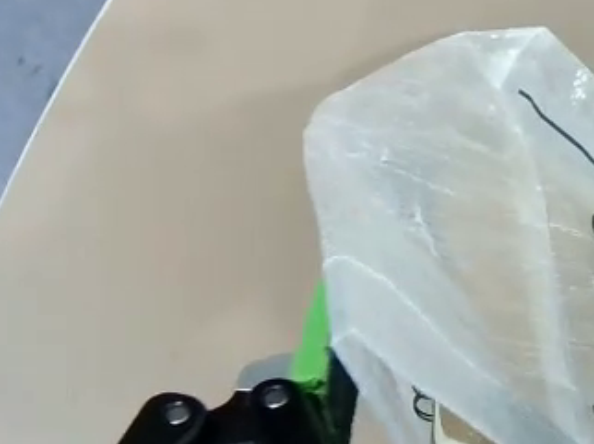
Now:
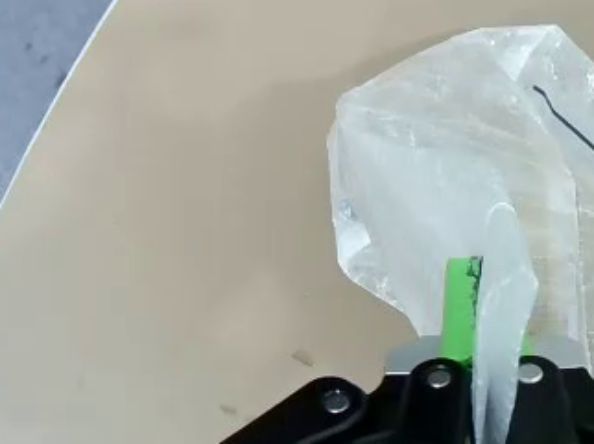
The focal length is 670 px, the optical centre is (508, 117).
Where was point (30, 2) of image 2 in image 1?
[21, 14]
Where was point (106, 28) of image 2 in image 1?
[93, 39]
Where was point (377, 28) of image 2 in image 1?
[363, 34]
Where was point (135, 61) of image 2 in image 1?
[123, 72]
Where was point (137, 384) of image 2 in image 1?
[132, 394]
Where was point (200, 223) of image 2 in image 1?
[191, 233]
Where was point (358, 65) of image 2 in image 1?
[346, 71]
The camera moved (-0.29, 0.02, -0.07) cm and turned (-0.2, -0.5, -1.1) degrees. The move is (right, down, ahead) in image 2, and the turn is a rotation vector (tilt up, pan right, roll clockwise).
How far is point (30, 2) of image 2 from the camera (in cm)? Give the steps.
Match in image 1: (21, 14)
Lens distortion: too large to triangulate
Depth ~ 100.5 cm
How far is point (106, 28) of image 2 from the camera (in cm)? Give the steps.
Match in image 1: (93, 39)
Lens distortion: too large to triangulate
Depth ~ 29.1 cm
